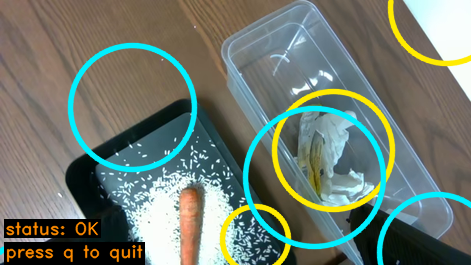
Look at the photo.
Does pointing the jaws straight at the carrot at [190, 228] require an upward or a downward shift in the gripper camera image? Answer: down
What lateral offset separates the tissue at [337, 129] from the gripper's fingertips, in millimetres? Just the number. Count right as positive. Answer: +137
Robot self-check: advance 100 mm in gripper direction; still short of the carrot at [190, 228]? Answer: yes
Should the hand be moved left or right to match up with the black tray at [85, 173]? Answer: left
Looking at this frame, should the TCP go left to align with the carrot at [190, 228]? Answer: yes
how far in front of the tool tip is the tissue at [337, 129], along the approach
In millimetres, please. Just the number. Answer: 224
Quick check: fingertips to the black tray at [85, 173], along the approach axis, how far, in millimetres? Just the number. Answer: 188
